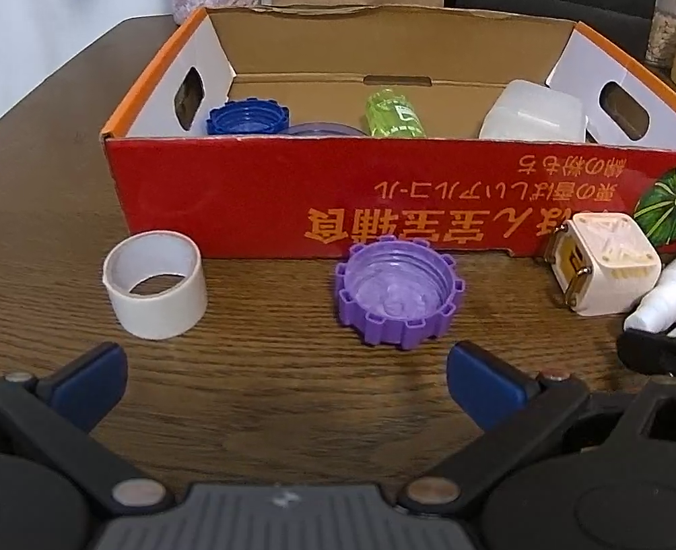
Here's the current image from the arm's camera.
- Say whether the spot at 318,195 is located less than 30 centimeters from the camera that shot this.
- yes
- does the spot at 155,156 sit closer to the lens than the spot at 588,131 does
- yes
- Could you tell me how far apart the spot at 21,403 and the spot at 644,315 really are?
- 23.3 centimeters
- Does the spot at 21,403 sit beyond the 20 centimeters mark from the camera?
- no
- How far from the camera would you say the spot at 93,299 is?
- 22.7 centimeters
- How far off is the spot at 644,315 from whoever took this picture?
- 20.0 centimeters
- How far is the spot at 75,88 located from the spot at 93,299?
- 30.2 centimeters
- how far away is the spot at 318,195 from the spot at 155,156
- 7.3 centimeters
